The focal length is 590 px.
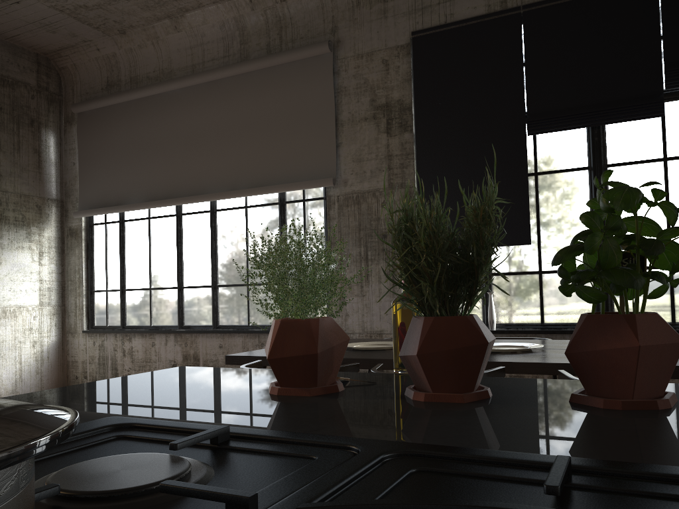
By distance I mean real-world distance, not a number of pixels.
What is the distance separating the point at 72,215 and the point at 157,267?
1866mm

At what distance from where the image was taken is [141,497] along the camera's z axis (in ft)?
1.45

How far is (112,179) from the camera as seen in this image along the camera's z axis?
8.77 m

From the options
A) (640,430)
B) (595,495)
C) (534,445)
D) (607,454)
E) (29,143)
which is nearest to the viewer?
(595,495)

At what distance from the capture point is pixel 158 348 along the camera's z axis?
8.33 metres

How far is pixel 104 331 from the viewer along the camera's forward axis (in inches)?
344

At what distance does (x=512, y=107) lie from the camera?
20.4ft

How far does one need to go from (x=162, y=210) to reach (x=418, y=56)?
13.8ft

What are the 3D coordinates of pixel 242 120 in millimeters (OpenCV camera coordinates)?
(-1277, -2014, 7726)

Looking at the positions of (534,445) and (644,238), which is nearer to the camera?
(534,445)

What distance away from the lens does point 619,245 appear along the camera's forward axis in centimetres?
79

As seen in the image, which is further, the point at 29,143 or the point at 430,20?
the point at 29,143

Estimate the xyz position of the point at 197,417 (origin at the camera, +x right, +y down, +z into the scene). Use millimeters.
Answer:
(-183, 186, 758)

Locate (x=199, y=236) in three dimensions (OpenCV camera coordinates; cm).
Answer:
(-195, -52, 818)

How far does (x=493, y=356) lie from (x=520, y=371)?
36 cm

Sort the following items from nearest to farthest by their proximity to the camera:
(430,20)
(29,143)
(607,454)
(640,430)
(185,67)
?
(607,454)
(640,430)
(430,20)
(185,67)
(29,143)

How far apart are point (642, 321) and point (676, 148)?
18.9 feet

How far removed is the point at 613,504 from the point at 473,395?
16.1 inches

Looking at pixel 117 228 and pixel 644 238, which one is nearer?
pixel 644 238

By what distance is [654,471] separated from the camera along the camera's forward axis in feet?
1.50

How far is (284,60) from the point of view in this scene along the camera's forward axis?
7.33 m

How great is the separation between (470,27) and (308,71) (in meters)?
2.00

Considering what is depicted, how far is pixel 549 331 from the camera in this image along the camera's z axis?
5945 millimetres
